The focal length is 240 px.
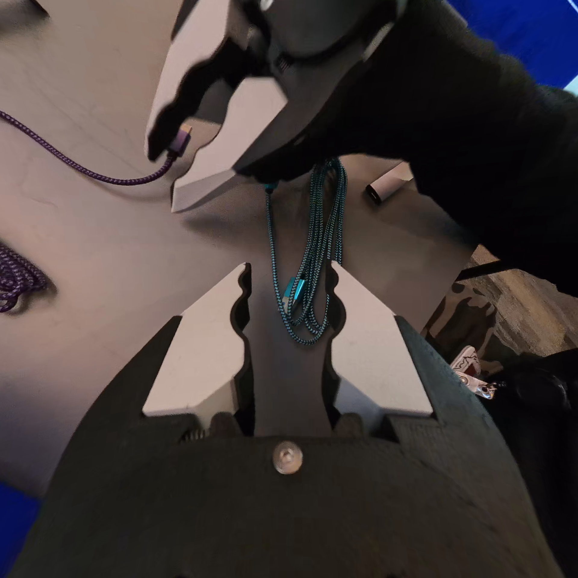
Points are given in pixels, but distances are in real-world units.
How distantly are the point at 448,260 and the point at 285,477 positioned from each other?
278 mm

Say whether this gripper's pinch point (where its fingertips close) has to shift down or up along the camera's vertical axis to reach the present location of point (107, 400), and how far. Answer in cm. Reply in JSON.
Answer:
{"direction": "down", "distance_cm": 4.5}

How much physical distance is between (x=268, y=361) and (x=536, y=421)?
0.192m

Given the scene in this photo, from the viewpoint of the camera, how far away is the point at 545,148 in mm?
159

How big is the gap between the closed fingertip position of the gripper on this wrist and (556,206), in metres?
0.203

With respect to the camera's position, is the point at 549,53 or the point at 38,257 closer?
the point at 38,257

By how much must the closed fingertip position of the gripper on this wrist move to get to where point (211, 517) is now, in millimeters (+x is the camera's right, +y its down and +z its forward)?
(-13, 55, -110)

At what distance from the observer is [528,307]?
1378 millimetres

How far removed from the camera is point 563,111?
0.152 meters

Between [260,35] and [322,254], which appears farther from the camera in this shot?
[322,254]

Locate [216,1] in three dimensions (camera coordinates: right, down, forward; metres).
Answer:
(-0.034, -0.135, 0.113)

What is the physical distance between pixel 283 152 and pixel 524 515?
13.6 centimetres

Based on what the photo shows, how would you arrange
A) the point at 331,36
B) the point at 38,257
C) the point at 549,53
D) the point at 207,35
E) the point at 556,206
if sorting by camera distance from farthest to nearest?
the point at 549,53, the point at 556,206, the point at 38,257, the point at 207,35, the point at 331,36

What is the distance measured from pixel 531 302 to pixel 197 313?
6.338ft

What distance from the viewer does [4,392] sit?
0.132 metres

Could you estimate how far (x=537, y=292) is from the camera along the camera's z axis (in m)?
1.430

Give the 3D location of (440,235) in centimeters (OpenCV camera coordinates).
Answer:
(16.3, -5.8, 26.1)

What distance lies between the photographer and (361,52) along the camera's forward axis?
0.295 feet

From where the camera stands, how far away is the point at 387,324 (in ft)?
0.290

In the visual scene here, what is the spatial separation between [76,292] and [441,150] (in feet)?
0.833

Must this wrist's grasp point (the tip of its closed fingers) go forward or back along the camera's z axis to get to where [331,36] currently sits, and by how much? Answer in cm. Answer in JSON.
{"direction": "back", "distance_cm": 6.1}

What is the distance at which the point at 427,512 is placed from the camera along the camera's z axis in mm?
42

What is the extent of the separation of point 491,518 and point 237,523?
46 millimetres

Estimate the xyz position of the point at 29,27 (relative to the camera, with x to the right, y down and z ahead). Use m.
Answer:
(-0.184, -0.186, 0.172)

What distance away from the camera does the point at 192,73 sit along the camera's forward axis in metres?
0.130

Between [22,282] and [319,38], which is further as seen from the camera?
[22,282]

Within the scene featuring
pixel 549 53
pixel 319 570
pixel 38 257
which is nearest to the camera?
pixel 319 570
